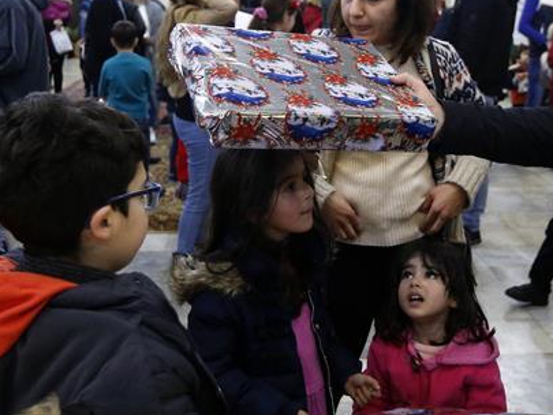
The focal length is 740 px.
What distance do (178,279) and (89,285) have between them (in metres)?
0.65

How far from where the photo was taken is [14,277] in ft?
3.38

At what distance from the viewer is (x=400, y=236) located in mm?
2024

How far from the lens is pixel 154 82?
20.0ft

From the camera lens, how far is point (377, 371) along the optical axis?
6.85 ft

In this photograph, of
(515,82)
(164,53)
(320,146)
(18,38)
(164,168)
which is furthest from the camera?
(515,82)

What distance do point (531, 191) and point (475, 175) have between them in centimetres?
458

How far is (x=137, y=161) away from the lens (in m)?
1.19

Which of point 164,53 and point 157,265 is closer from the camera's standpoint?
point 164,53

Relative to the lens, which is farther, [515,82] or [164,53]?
[515,82]

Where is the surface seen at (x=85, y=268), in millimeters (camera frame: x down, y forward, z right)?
(88, 1114, -285)

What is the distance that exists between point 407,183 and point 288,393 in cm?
63

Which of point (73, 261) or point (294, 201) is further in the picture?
point (294, 201)

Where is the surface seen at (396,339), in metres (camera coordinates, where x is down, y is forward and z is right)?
(0.36, 2.07, 0.33)

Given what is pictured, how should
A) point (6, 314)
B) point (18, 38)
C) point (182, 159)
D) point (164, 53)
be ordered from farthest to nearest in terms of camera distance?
point (182, 159) > point (18, 38) > point (164, 53) > point (6, 314)

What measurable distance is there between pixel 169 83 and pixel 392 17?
5.39ft

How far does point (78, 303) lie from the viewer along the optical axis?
1034mm

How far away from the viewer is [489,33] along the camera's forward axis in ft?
14.7

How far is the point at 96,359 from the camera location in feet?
3.27

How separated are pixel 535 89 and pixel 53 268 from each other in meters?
7.09

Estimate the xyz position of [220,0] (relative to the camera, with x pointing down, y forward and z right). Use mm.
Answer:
(-1034, 3592, -280)

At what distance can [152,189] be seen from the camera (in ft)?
4.03

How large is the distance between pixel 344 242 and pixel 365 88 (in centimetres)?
74
